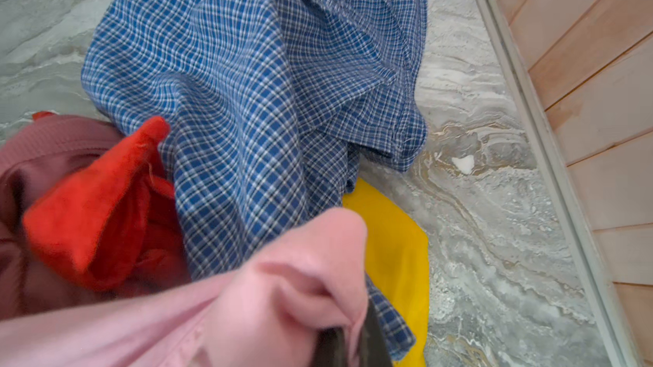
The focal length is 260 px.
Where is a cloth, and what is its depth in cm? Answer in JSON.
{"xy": [256, 39], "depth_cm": 14.2}
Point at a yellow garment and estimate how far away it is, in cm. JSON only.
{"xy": [396, 263], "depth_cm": 18.4}
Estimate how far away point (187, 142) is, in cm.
13.4
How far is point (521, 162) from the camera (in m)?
0.252
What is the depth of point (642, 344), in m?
0.245
